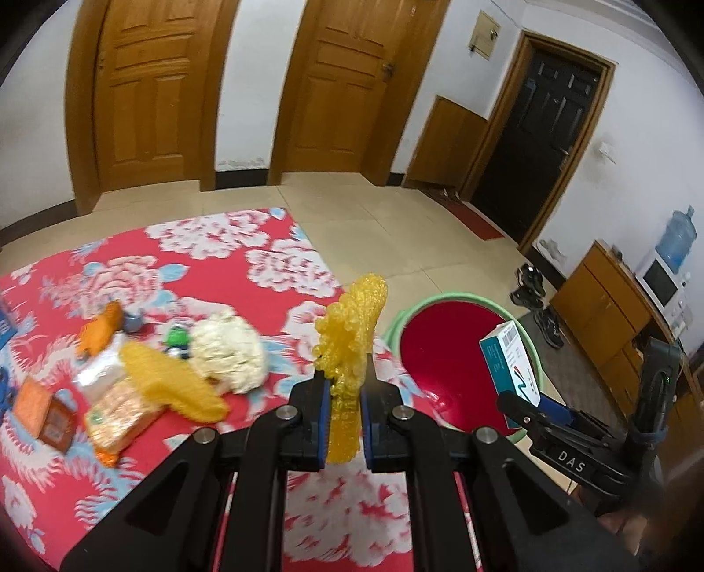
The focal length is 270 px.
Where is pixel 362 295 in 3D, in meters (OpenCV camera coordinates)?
(0.006, 0.002, 0.117)

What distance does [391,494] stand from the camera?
165 mm

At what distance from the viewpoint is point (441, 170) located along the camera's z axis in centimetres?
222.0

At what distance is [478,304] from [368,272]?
881 millimetres

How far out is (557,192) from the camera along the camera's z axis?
159.5 centimetres

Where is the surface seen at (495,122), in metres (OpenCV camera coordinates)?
(1.371, -1.581, 1.890)

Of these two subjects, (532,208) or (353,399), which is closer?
(353,399)

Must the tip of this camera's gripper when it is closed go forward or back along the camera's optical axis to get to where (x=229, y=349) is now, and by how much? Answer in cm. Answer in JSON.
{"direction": "forward", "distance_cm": 5.2}

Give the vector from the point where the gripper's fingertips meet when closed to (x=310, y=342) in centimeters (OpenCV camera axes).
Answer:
(-3.6, 1.5, 12.4)

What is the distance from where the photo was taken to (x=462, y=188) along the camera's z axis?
2415 mm

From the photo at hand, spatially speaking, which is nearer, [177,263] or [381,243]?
[177,263]

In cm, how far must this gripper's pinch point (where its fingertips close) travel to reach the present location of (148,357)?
12.7

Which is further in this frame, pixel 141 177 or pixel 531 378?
pixel 141 177

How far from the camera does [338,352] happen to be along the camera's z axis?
105 mm

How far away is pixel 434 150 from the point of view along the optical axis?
6.604ft

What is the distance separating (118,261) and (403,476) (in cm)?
39.7

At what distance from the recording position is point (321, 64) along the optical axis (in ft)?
4.353

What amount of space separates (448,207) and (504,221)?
2.054ft

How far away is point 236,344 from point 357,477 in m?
0.137

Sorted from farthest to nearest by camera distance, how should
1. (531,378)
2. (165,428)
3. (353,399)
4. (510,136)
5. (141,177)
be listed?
(510,136), (141,177), (531,378), (165,428), (353,399)

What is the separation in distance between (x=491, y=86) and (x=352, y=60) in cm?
132.6

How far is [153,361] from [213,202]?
1518 mm

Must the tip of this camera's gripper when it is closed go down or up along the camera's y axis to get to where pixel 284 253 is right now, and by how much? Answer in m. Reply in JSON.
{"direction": "up", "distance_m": 0.083}

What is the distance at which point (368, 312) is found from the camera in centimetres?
11.4

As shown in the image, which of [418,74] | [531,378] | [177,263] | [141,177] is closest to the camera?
[531,378]

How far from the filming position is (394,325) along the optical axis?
354 mm

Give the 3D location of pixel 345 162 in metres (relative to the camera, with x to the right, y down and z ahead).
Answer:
(-0.028, -1.060, 2.056)
